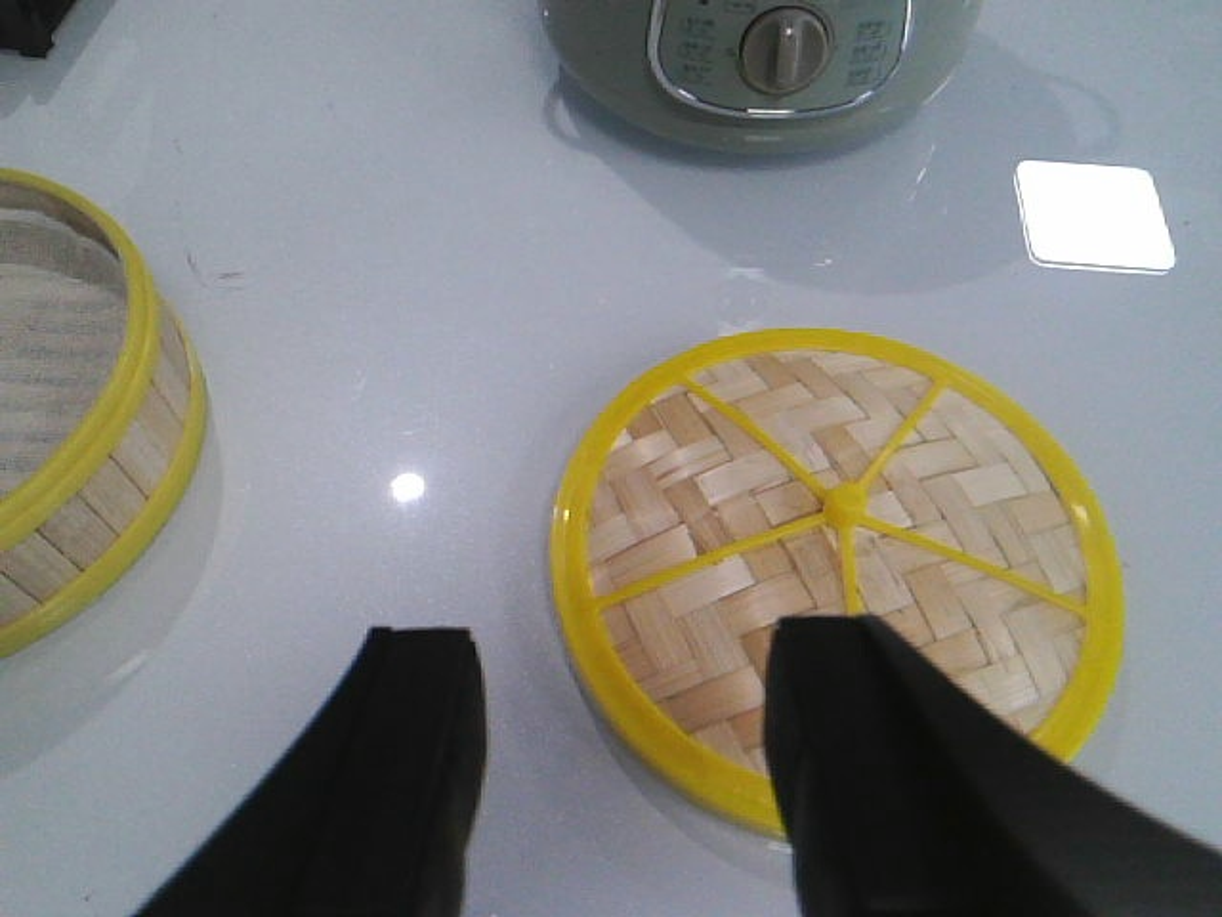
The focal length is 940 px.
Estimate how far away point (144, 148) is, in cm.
52.0
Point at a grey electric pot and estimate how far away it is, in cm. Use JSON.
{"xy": [718, 75], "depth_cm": 44.7}
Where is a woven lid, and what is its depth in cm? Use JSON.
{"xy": [774, 476], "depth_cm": 36.6}
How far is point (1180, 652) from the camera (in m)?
0.369
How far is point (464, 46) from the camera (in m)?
0.573
